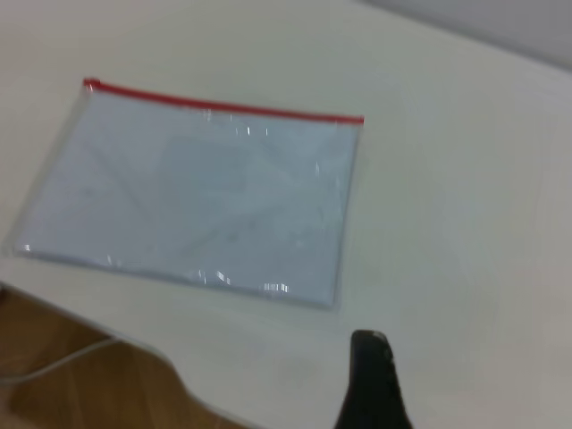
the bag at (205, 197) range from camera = 0.562 meters
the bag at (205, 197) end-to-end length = 0.314 meters
